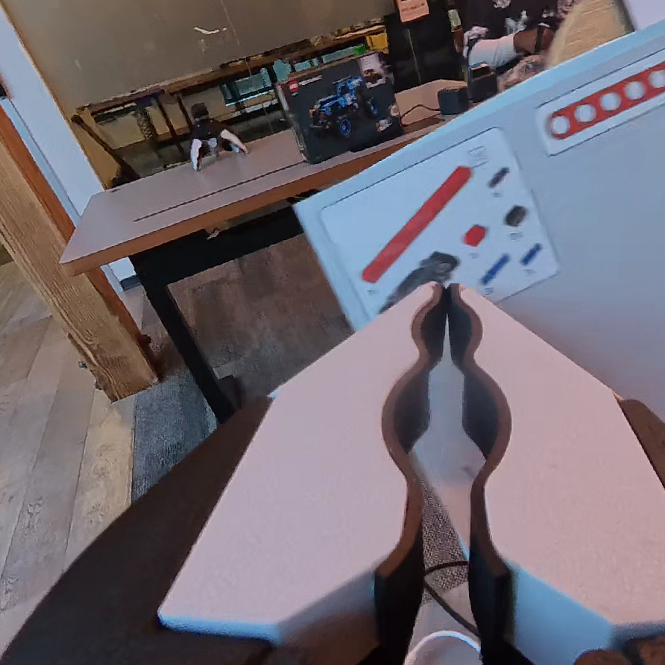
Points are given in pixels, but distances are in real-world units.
The direct distance between the spot at (211, 57) and the spot at (635, 557) works out to 3.69 meters.
Along the optical axis, the spot at (36, 103) lies beyond the spot at (121, 355) by 0.84 meters.
Seen from the camera, the spot at (635, 557) lies at a depth of 0.06 meters.
In this image, the depth of the spot at (569, 278) is roughly 0.16 meters.
The spot at (211, 57) has a depth from the camera of 3.39 meters.
Looking at the spot at (483, 487) and the spot at (401, 385), the camera sits closer to the spot at (483, 487).
